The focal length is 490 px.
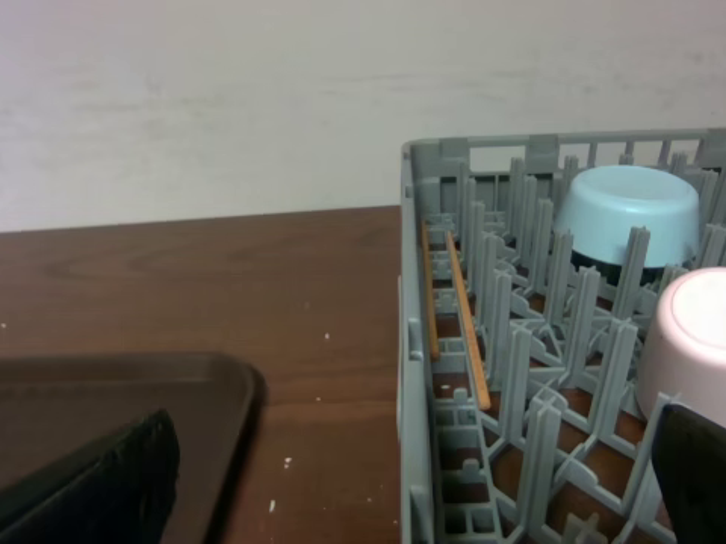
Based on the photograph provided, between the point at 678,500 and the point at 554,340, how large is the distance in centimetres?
27.5

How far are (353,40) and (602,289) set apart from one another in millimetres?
358

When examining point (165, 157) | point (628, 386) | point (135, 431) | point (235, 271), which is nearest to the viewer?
point (135, 431)

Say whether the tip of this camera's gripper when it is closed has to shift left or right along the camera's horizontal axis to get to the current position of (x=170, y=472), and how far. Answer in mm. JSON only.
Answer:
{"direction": "left", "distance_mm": 45}

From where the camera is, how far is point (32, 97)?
0.554m

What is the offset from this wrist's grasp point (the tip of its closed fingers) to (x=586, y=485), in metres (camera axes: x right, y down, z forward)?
(0.108, 0.077, 0.150)

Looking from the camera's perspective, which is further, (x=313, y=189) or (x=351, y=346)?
(x=313, y=189)

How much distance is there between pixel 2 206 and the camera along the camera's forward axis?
620mm

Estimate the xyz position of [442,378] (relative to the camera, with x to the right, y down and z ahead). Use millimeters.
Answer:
(55, 73, 334)

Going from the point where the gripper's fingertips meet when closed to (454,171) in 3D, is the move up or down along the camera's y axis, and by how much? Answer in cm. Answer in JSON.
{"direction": "up", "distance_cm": 14.3}

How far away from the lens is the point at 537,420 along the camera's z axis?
0.196m

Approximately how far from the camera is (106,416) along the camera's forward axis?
13.51 inches

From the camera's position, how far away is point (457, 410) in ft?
0.976

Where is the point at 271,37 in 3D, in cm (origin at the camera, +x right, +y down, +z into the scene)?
(-9.5, -24.6, 52.0)

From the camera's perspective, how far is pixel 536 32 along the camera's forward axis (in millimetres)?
516

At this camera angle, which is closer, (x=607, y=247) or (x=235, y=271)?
(x=607, y=247)

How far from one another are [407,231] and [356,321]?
0.116 meters

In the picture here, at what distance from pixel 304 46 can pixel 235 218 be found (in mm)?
222

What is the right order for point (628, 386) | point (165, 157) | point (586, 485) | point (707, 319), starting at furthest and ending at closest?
point (165, 157) > point (628, 386) > point (586, 485) > point (707, 319)

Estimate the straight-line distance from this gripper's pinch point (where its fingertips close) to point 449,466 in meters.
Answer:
0.200

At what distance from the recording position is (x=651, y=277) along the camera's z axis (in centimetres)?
36.9

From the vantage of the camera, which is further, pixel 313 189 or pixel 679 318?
pixel 313 189

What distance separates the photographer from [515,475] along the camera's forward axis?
0.871 feet

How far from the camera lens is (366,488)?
279 millimetres

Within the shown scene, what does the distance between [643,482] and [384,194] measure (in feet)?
1.491

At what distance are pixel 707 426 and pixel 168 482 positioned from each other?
0.321 feet

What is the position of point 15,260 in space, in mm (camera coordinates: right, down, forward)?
(-378, -13, 567)
